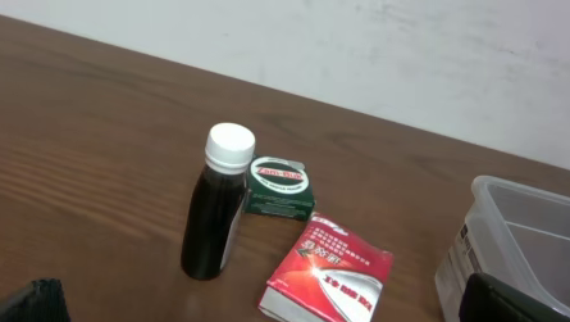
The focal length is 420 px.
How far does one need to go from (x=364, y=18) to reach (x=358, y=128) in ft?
0.486

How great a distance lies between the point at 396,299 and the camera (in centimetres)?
33.9

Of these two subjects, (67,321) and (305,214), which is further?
(305,214)

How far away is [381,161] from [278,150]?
5.25 inches

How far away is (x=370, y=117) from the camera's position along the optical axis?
2.053ft

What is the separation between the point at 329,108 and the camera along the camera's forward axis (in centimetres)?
61.6

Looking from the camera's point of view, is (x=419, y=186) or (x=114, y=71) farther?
(x=114, y=71)

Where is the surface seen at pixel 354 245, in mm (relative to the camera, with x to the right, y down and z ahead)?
(51, 64, 320)

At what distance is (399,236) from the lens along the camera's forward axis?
0.409 meters

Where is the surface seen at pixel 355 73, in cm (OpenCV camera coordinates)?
(10.0, -12.5, 60.0)

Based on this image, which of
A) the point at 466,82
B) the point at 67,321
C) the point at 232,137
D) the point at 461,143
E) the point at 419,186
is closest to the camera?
the point at 67,321

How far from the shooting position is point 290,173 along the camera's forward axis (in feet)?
1.281

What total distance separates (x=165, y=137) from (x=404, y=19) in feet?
1.139

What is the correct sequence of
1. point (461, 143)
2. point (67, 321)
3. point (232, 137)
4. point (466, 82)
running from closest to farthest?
point (67, 321), point (232, 137), point (466, 82), point (461, 143)

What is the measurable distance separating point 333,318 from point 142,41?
50.0 centimetres

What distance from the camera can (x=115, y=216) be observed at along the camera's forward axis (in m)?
0.330

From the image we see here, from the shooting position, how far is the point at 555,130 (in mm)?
618

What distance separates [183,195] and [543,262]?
30.5cm

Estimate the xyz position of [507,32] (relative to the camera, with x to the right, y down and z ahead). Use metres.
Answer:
(0.288, -0.167, 0.553)

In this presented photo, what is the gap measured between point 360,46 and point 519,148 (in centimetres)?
28.5

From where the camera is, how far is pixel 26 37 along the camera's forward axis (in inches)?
21.81

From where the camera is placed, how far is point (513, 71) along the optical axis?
0.579 meters
